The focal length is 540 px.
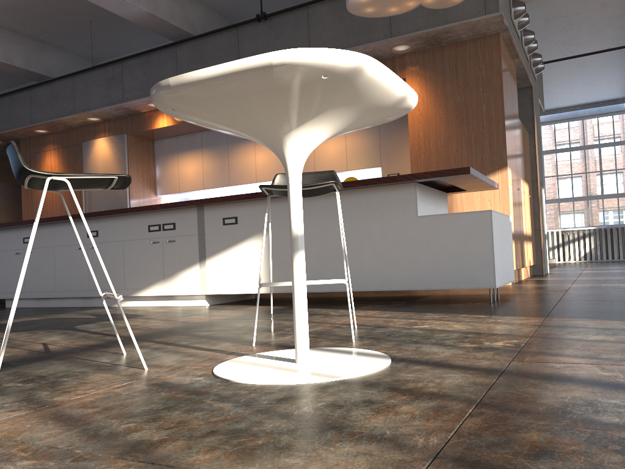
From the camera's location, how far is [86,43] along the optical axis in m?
8.53

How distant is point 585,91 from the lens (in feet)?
41.2

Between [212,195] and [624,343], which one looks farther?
[212,195]

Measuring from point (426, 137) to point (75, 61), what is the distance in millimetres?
6287

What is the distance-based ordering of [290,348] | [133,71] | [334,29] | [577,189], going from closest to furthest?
1. [290,348]
2. [334,29]
3. [133,71]
4. [577,189]

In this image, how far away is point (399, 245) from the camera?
13.4 ft

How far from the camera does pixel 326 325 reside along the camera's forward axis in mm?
3032

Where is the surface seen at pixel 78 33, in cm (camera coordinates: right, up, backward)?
(-388, 321, -815)

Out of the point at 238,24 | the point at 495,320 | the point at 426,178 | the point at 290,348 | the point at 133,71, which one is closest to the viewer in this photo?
the point at 290,348

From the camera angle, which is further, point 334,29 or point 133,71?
point 133,71

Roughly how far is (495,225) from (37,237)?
4.88m

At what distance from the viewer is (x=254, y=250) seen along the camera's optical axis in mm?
4675

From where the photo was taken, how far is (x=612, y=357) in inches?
69.3

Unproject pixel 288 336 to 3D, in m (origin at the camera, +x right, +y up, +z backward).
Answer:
(-0.23, -0.44, -2.66)

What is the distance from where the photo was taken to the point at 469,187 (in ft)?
14.9

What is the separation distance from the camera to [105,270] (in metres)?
1.93

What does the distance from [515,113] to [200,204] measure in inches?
159

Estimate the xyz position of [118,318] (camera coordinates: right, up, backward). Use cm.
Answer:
(-166, -55, -413)

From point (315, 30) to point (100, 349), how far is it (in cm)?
484

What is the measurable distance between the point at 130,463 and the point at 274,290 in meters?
3.57

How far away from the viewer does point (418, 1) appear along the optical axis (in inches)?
192

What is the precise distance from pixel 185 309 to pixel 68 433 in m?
3.47

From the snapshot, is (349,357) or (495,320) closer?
(349,357)
